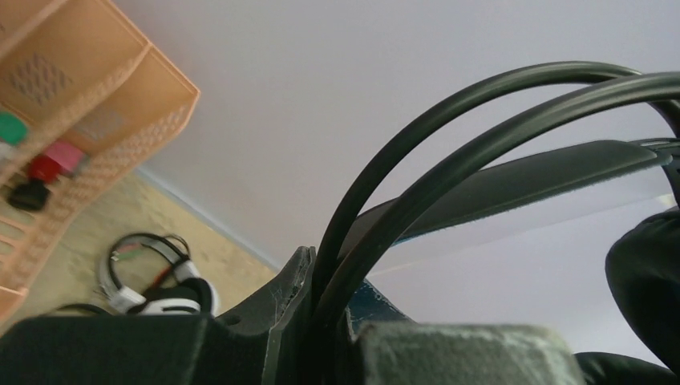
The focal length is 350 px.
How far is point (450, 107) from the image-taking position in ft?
0.293

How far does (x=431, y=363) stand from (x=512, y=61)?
59.5 centimetres

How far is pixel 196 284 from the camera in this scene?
0.608 metres

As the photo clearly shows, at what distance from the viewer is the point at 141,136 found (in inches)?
19.36

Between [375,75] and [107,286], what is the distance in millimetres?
523

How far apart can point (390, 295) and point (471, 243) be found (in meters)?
0.264

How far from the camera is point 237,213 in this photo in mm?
794

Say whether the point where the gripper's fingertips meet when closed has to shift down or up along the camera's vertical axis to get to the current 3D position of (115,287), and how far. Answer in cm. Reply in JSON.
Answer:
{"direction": "down", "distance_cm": 11.3}

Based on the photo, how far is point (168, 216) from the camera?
700mm

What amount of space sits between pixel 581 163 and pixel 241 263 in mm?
829

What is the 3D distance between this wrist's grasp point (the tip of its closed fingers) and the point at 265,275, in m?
0.800

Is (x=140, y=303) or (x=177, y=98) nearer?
(x=177, y=98)

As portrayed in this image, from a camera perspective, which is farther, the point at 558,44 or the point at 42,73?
the point at 558,44

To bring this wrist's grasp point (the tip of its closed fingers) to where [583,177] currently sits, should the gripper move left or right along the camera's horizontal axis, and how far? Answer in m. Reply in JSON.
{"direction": "right", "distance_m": 0.071}

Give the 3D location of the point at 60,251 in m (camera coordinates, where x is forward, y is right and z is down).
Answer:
(0.510, -0.426, 0.083)

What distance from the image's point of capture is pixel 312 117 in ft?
1.962

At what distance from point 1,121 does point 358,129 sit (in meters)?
0.524

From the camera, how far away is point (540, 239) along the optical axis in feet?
2.786

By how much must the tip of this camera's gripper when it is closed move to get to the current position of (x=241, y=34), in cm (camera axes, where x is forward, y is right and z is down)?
(33.6, -13.9, -25.3)

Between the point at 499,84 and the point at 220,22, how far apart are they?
0.486 metres

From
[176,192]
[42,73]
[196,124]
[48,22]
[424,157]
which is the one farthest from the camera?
[176,192]

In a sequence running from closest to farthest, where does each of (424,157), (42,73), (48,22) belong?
(48,22) → (42,73) → (424,157)

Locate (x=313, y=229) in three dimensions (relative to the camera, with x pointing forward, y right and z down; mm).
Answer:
(854, -80, 84)

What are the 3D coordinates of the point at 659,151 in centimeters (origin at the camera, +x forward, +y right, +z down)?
(9.1, 8.4, -1.2)

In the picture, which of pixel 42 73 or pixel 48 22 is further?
pixel 42 73

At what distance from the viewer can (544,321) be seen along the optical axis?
2.413ft

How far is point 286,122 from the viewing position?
604mm
